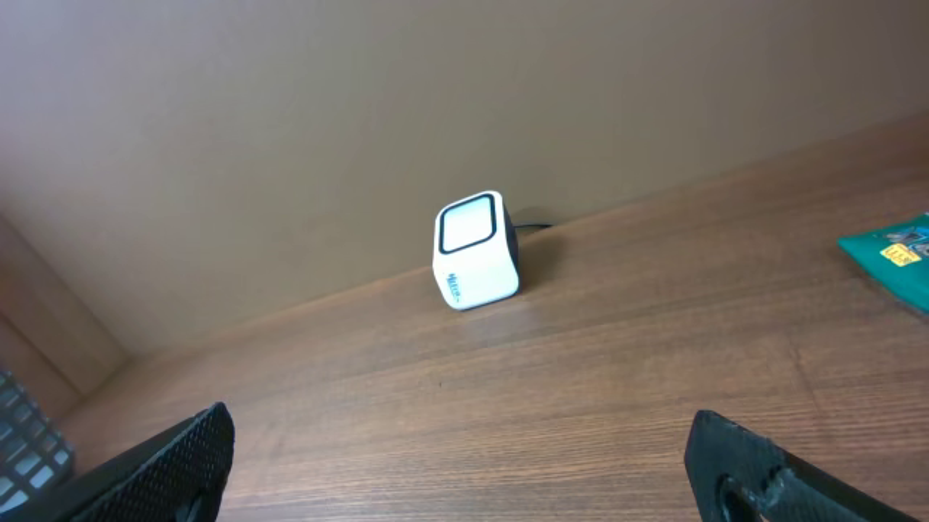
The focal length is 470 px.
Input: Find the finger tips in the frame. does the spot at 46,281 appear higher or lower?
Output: higher
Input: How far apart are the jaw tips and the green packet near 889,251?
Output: 374mm
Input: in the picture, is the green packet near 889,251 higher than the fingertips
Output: yes
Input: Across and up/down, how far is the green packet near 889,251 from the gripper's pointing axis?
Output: right: 294mm, down: 57mm
